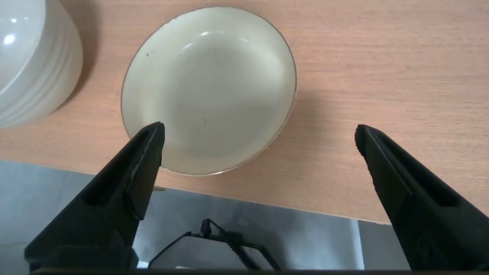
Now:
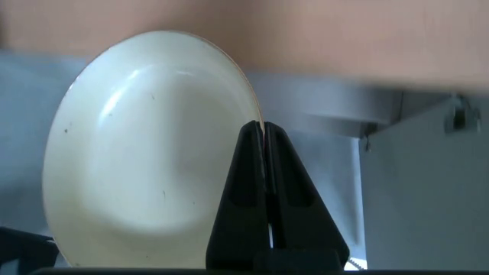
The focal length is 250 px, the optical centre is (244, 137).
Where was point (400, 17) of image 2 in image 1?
[429, 159]
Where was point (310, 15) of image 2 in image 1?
[340, 150]
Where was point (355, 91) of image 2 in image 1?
hidden
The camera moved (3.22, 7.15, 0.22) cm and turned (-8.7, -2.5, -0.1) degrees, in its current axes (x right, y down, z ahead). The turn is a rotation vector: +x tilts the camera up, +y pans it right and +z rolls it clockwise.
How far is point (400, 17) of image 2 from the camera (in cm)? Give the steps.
In image 1: (429, 159)
Lens distortion: small
Corrected for the turn = (429, 159) rotated by (8.7, 2.5, 0.1) degrees = (446, 121)
Parallax in y = 121 − 17 = 104 px
Pixels from centre = 121 − 137 = -16 px
Depth = (focal length × move down − pixels from centre × move ahead) ÷ parallax = (250 × 7.15 − (-16) × 0.22) ÷ 104 = (1787.5 − (-3.52)) ÷ 104 = 1791.02 ÷ 104 = 17.2 cm
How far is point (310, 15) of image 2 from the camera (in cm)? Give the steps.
In image 1: (340, 150)
Lens distortion: small
Corrected for the turn = (340, 150) rotated by (8.7, 2.5, 0.1) degrees = (353, 112)
Parallax in y = 112 − 15 = 97 px
Pixels from centre = 112 − 137 = -25 px
Depth = (focal length × move down − pixels from centre × move ahead) ÷ parallax = (250 × 7.15 − (-25) × 0.22) ÷ 97 = (1787.5 − (-5.5)) ÷ 97 = 1793 ÷ 97 = 18.5 cm
